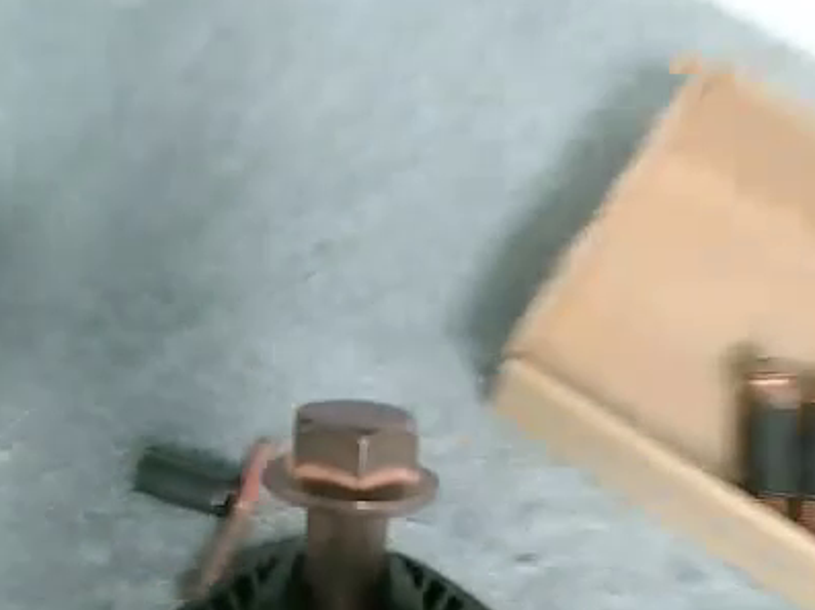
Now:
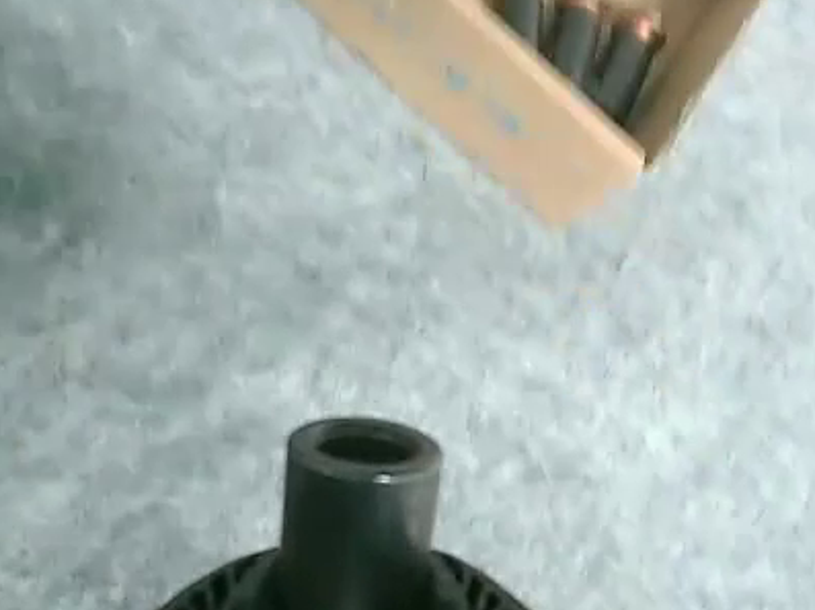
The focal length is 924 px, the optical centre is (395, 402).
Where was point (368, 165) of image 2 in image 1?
[643, 601]
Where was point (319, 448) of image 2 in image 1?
on the gripper
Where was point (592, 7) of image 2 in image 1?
out of view
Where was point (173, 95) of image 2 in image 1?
[470, 571]
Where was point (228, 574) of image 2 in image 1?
on the gripper
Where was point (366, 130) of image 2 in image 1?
[637, 567]
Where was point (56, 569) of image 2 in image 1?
out of view
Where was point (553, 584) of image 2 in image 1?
out of view
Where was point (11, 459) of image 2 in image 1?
out of view
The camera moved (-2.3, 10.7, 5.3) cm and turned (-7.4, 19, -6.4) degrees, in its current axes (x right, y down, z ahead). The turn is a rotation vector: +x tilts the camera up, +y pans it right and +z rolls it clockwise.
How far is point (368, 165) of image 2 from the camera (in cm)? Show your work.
In image 1: (643, 601)
Lens distortion: small
With the camera's turn undone = (643, 601) rotated by (7.4, -19, 6.4) degrees = (313, 482)
Parallax in y = 482 - 165 = 317 px
Pixels from centre = 482 - 402 = 80 px
Depth = (focal length · move down - pixels from centre · move ahead) / parallax = (924 · 10.7 - 80 · 5.3) / 317 = (9886.8 - 424) / 317 = 9462.8 / 317 = 29.9 cm
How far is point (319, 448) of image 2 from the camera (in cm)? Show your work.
In image 1: it moves with the camera, so can't triangulate
Depth ≈ 11.6 cm
